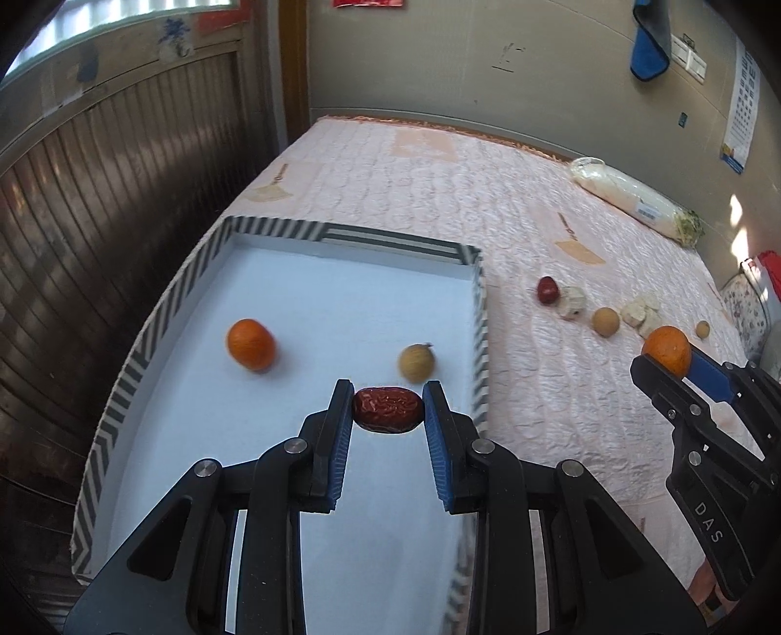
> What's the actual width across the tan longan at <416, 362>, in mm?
24 millimetres
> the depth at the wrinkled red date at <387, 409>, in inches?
4.2 inches
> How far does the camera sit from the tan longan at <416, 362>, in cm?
17.9 centimetres
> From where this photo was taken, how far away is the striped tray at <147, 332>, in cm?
15.9 centimetres
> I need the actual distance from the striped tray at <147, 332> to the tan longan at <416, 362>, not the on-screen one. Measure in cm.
18.5 centimetres
